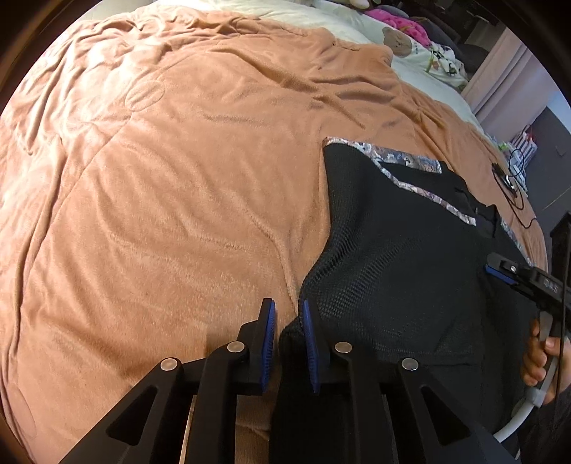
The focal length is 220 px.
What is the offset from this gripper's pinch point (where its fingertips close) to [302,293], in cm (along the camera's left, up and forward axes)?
(-0.9, 0.6, 0.4)

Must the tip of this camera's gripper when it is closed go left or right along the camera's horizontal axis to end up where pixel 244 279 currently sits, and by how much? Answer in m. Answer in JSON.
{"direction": "left", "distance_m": 0.026}

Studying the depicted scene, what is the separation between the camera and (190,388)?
6.2 cm

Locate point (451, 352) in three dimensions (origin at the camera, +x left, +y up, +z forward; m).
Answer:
(-0.144, -0.092, 0.136)

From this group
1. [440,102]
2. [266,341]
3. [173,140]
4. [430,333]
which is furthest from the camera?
[440,102]

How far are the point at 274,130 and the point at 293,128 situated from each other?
0.071ft

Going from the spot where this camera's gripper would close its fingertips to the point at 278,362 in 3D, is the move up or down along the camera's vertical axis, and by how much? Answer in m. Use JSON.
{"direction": "down", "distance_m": 0.031}

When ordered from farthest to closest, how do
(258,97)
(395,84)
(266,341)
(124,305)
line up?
(395,84) > (258,97) > (124,305) > (266,341)

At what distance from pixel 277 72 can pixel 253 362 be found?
0.314 meters

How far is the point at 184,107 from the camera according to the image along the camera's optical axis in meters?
0.186

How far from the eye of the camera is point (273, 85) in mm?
224

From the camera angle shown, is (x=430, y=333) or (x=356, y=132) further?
(x=356, y=132)

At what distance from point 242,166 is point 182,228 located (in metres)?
0.074

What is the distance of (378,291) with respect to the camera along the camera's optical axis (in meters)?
0.142

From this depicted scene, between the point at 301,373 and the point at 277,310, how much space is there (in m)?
0.041

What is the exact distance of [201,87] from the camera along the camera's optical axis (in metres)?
0.199

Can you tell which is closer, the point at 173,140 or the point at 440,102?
the point at 173,140

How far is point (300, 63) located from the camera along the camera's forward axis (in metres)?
0.251

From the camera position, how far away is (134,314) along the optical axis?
0.347 ft

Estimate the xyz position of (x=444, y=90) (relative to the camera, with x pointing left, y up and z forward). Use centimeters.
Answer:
(-77.9, 77.4, 65.9)

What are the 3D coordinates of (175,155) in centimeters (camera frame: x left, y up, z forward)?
(9.8, 8.0, 16.2)

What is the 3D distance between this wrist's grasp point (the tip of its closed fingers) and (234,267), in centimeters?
4.0

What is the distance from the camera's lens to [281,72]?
22.4 centimetres

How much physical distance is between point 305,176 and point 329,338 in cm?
14.2

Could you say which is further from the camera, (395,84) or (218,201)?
(395,84)

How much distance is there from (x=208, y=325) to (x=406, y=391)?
10.6 cm

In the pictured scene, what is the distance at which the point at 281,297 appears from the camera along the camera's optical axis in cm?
13.5
